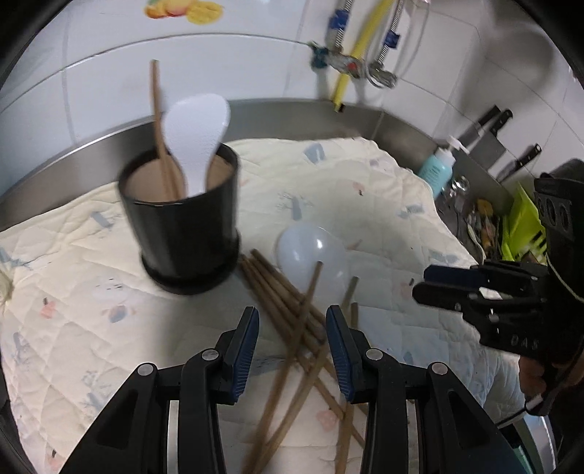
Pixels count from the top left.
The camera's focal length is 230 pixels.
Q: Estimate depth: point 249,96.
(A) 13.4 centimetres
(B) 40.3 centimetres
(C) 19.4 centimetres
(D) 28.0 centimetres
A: D
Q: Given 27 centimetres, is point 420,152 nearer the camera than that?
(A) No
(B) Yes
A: A
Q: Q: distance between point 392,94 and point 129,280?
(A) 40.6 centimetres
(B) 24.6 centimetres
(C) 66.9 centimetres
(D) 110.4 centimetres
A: C
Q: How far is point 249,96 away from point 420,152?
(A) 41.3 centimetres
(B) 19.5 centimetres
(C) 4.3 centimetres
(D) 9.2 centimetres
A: A
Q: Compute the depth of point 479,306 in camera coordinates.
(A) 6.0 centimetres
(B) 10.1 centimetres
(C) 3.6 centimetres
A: B
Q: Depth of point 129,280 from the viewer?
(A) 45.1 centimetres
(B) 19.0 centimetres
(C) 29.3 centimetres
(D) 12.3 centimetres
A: B
